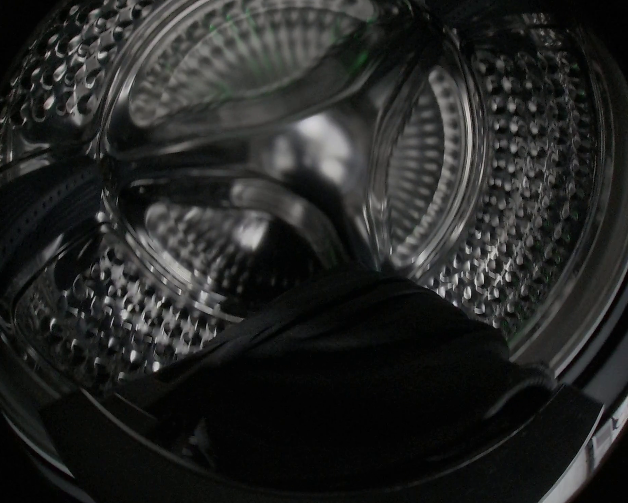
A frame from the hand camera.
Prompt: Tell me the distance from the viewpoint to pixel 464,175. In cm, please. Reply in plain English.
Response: Along the camera's viewing axis, pixel 464,175 is 21.1 cm out.

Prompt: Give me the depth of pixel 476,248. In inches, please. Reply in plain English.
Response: Pixel 476,248 lies at roughly 8.1 in from the camera.

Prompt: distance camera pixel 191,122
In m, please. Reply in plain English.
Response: From the lens, pixel 191,122 is about 0.116 m away.

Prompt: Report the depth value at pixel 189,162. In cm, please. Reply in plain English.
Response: Along the camera's viewing axis, pixel 189,162 is 13.4 cm out.

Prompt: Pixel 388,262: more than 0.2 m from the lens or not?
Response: Yep.

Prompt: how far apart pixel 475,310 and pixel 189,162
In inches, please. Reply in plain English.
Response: The actual distance between pixel 475,310 and pixel 189,162 is close to 15.1 in.

